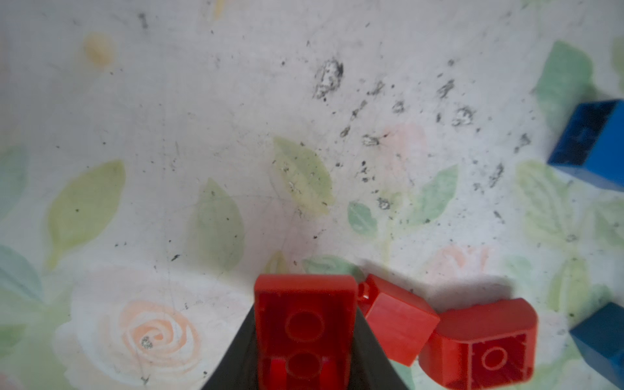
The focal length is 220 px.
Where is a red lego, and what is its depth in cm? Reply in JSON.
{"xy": [304, 307], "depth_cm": 6.4}
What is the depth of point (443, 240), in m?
0.12
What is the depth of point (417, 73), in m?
0.10
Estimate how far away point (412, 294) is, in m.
0.12
